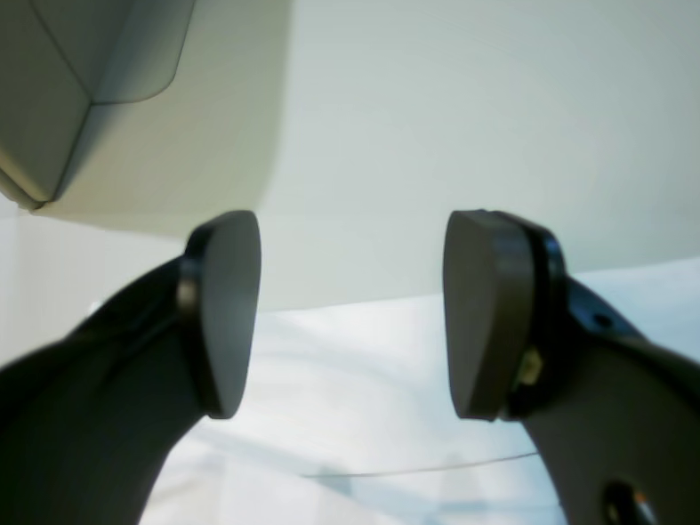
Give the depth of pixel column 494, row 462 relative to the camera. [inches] 8.9 in
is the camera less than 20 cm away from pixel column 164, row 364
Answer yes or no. yes
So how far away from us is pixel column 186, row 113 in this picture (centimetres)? 39.1 cm
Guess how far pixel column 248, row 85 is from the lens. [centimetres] 40.2 cm
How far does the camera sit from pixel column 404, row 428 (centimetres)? 23.8 cm
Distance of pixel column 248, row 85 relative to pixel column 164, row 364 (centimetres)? 36.3 cm
